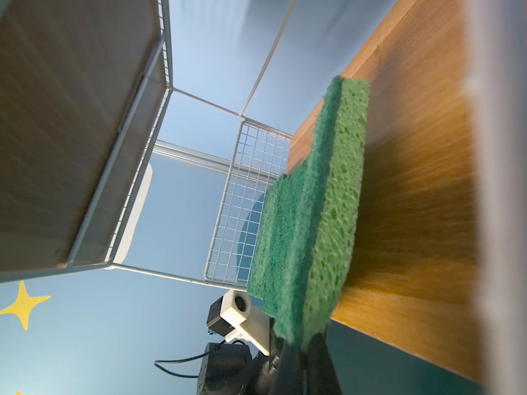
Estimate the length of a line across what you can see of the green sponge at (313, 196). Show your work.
Real size ≈ 10.3 cm
Opposite edges: (286, 339), (337, 77)
Size in the image = √((337 − 286)² + (339 − 77)²) = 267 px
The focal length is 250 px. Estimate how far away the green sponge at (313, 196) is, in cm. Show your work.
Distance from the camera = focal length × real size / size in the image = 250 × 10.3 / 267 = 9.6 cm
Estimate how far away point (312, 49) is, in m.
0.379
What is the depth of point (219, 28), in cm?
37.5
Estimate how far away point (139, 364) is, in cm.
68.3
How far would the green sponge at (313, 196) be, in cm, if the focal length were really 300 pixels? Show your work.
Distance from the camera = focal length × real size / size in the image = 300 × 10.3 / 267 = 11.6 cm
